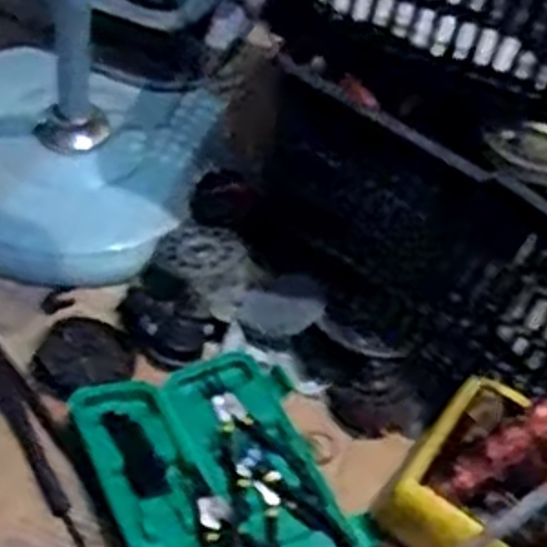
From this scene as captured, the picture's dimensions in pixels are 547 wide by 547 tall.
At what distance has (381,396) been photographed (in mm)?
1093

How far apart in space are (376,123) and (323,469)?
0.34 meters

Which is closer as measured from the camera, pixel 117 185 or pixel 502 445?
pixel 502 445

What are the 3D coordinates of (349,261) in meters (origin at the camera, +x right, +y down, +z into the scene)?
(0.080, -0.011, 1.121)

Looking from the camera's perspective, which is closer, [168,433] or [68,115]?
[168,433]

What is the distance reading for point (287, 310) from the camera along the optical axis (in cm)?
114.6

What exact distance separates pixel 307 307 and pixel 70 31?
16.08 inches

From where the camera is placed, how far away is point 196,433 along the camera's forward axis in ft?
3.36

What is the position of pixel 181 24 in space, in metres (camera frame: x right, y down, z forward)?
(-0.117, -0.310, 1.337)

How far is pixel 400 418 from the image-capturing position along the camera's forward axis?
1.08 m

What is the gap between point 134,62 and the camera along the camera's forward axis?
1.33 m

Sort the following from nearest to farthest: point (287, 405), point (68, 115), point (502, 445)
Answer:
point (502, 445), point (287, 405), point (68, 115)

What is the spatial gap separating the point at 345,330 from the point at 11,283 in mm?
375

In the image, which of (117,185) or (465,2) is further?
(117,185)

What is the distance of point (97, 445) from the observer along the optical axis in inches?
38.97

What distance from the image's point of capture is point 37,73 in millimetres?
1280

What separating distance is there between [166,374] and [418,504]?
1.003 ft

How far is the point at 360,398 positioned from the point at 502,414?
166 mm

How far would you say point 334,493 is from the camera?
100.5 centimetres

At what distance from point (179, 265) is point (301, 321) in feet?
0.48

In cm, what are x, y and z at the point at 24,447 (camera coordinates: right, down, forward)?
(-24.5, 17.1, 100.8)

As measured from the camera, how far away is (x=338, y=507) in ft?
3.27

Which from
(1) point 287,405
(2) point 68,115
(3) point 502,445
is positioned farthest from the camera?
(2) point 68,115
